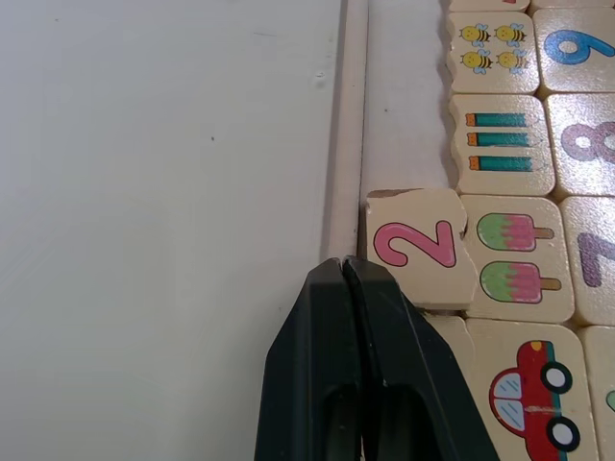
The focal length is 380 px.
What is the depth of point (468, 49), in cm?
12.8
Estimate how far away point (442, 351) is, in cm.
6.6
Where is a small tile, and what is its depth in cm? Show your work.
Position in the image: (492, 57)
Edges: (449, 53), (535, 53)
Apparent span = 535 - 449 = 86 px
Real span ≈ 2.8 cm
Distance from the camera = focal length × real span / apparent span = 380 × 2.8 / 86 = 12.4 cm
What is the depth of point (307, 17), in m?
0.15
